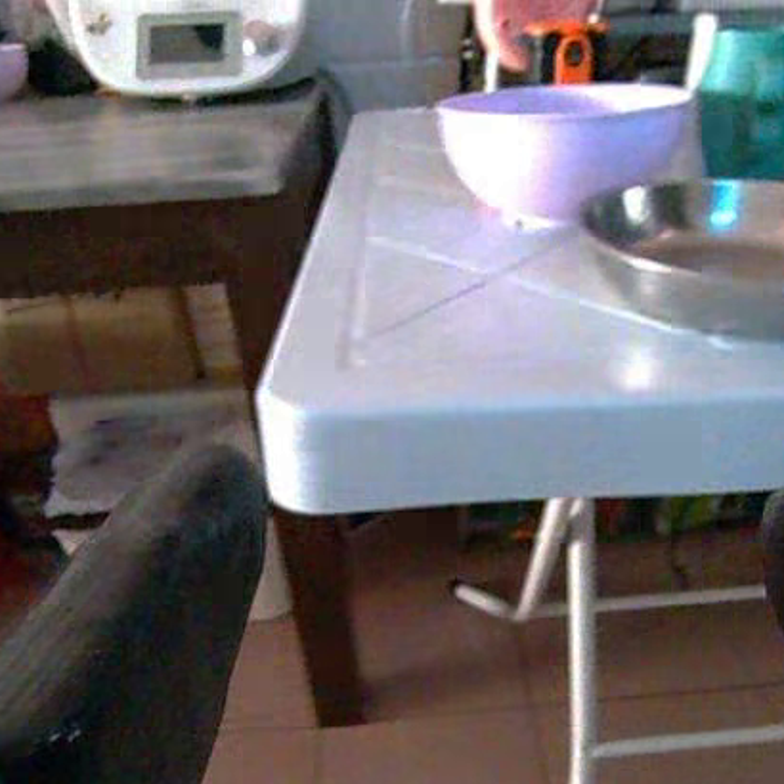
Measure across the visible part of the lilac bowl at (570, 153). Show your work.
Physical span ≈ 12.5 cm
Endpoints: (448, 158), (675, 150)
Span in the image = √((675 - 448)² + (158 - 150)²) = 227 px
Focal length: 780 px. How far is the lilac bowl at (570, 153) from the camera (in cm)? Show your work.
Depth = focal length · physical span / span in the image = 780 · 12.5 / 227 = 43.0 cm
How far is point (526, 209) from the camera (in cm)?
42.9
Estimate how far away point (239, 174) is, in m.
0.606
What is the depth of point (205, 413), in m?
1.167
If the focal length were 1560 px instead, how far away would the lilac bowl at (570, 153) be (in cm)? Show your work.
Depth = focal length · physical span / span in the image = 1560 · 12.5 / 227 = 85.9 cm
